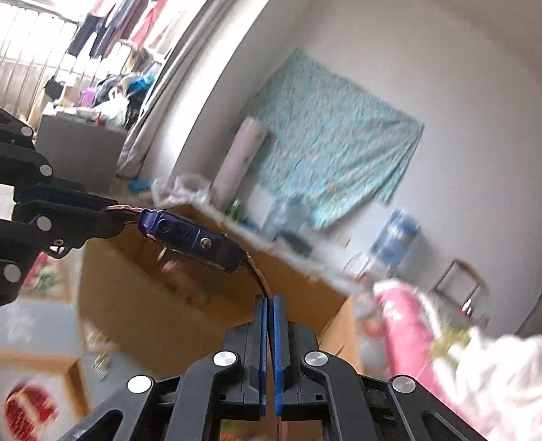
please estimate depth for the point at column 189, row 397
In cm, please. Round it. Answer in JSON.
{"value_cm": 6}
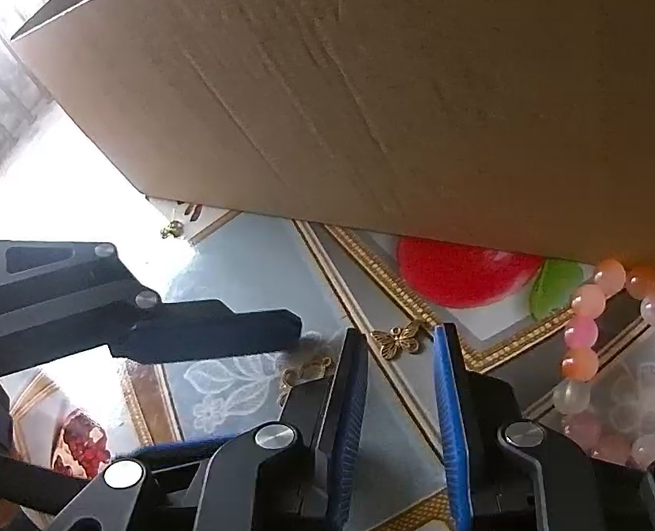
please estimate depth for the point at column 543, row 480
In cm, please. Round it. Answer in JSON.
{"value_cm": 6}
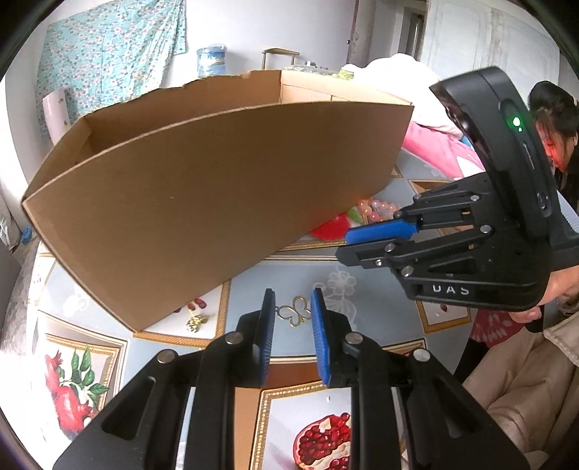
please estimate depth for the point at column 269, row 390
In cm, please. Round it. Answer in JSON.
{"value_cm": 10}
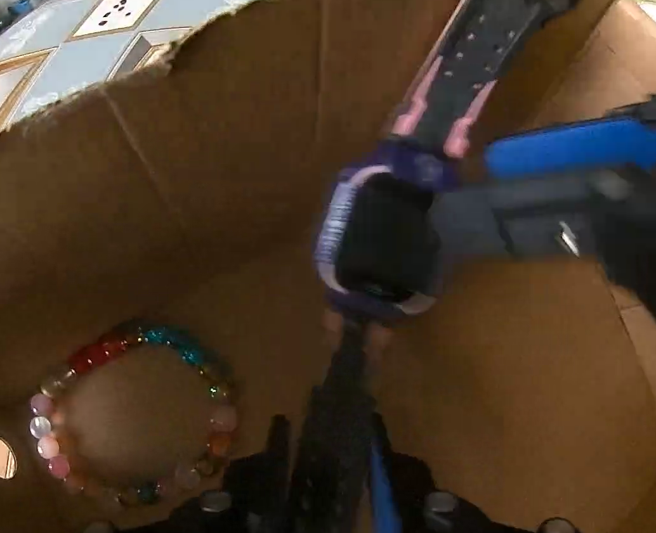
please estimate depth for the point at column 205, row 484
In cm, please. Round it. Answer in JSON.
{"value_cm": 12}
